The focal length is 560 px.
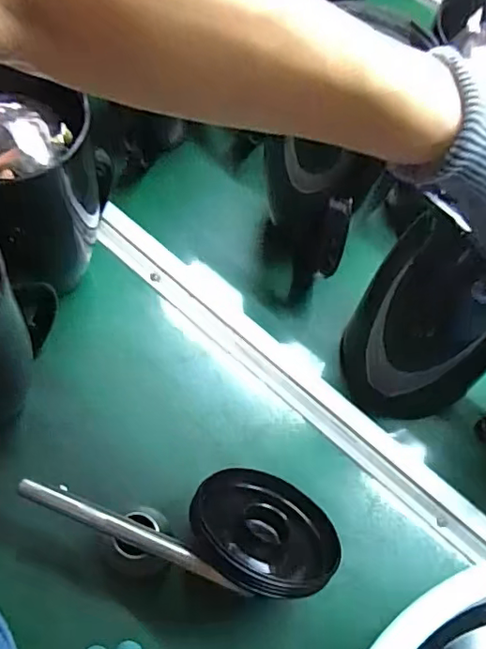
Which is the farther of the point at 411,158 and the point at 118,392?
the point at 118,392

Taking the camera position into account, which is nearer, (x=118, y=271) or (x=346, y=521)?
(x=346, y=521)

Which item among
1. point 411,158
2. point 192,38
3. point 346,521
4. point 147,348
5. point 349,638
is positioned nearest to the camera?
point 192,38

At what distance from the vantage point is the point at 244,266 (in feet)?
2.05

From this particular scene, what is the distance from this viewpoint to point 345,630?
0.43 meters

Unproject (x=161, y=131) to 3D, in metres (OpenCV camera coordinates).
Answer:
(-0.096, -0.212, 0.681)

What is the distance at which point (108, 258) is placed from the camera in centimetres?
58.5

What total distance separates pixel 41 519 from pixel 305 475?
0.24 m

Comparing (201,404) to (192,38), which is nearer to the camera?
(192,38)

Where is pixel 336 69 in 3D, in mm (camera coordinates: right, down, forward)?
(38, -104, 265)

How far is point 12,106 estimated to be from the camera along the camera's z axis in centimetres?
44.3

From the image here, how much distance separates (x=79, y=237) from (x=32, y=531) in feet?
0.93

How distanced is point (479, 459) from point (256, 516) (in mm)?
248

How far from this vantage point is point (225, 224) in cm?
64.0

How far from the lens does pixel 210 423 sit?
0.52 m

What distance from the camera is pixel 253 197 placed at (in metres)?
0.64

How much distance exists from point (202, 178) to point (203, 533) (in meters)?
0.40

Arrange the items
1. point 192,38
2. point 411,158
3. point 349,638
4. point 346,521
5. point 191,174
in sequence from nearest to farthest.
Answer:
point 192,38 → point 411,158 → point 349,638 → point 346,521 → point 191,174

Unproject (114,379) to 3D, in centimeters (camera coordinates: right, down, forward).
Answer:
(-12.4, 5.5, 52.6)

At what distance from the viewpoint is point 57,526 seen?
0.46m

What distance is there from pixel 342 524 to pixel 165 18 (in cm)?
40.4

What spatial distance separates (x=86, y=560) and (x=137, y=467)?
9.4 cm

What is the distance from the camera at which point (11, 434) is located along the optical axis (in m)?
0.49
